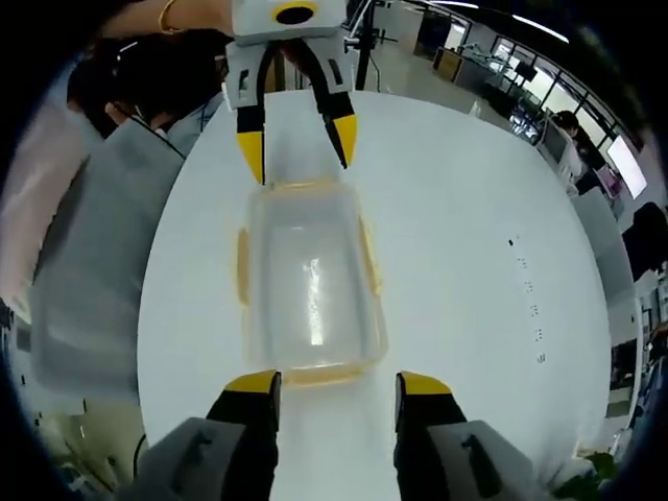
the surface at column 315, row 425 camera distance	18.6 centimeters
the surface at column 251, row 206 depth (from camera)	28.1 centimeters
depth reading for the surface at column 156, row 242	24.9 centimeters
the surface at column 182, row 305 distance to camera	22.0 centimeters
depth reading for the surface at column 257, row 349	21.2 centimeters
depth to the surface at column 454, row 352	22.4 centimeters
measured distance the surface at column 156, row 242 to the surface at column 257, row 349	22.7 centimeters
